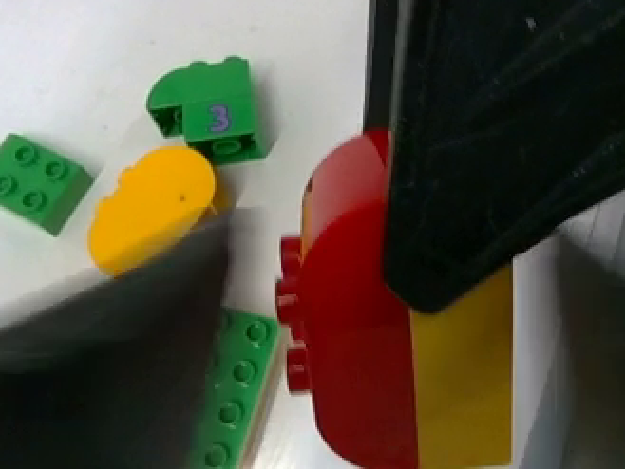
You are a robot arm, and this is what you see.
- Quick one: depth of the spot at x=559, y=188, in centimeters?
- 11 cm
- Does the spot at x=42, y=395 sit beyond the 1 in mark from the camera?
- yes
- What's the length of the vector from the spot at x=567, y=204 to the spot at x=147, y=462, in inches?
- 3 in
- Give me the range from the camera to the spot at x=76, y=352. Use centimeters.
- 8 cm
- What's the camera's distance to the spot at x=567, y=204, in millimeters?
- 113 mm
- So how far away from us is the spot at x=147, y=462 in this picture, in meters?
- 0.10 m
